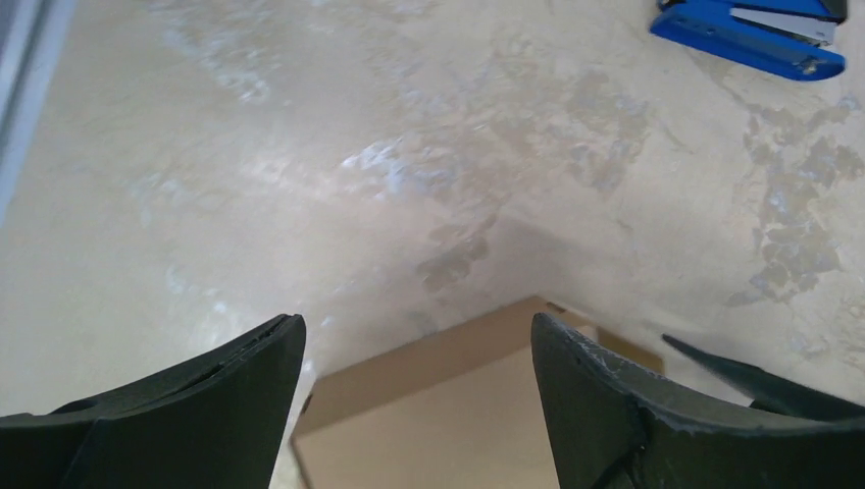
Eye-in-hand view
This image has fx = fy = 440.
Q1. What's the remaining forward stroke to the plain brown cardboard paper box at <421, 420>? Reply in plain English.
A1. 0.011 metres from the fingertips.

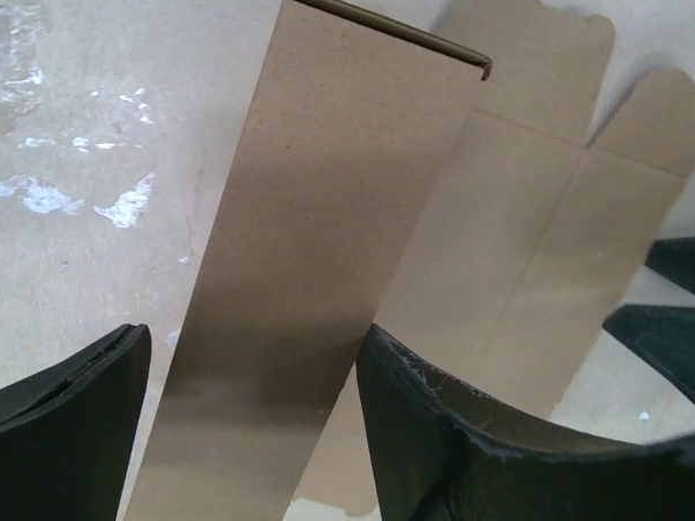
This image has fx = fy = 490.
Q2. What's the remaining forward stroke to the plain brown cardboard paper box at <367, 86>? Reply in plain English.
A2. 0.021 metres from the fingertips.

